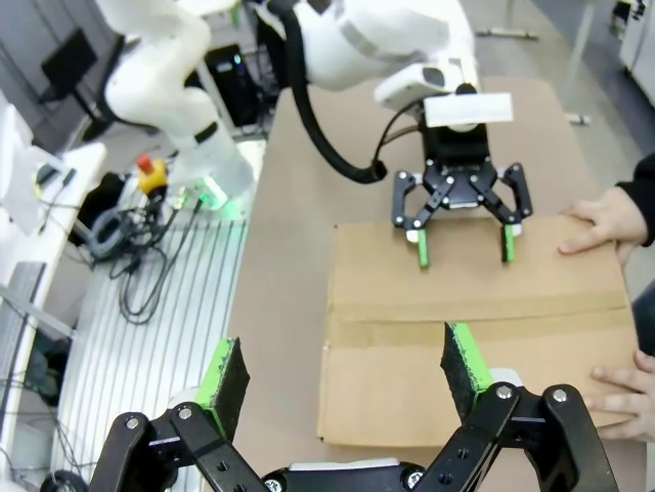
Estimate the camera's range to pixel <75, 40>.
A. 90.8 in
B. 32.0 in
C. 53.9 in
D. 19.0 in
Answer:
A. 90.8 in
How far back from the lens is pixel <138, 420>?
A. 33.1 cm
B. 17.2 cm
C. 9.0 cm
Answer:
C. 9.0 cm
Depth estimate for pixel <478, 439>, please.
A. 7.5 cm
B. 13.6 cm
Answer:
A. 7.5 cm
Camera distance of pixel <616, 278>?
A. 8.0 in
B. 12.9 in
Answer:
B. 12.9 in
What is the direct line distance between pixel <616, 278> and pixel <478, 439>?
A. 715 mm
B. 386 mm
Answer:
B. 386 mm
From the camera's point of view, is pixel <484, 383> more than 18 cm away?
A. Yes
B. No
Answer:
B. No
